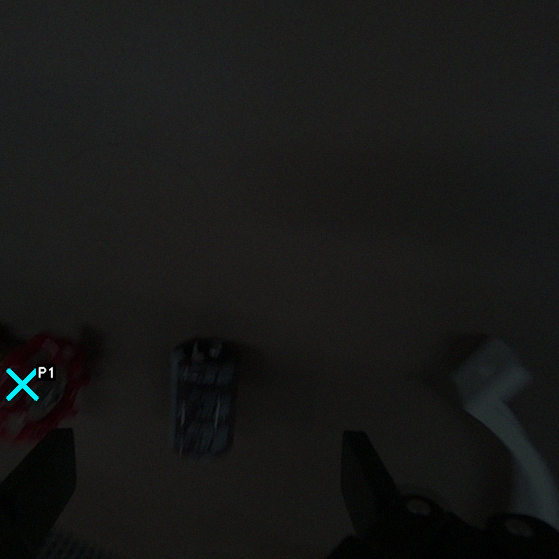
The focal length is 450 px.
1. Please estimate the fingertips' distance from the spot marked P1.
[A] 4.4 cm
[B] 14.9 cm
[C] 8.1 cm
[C]
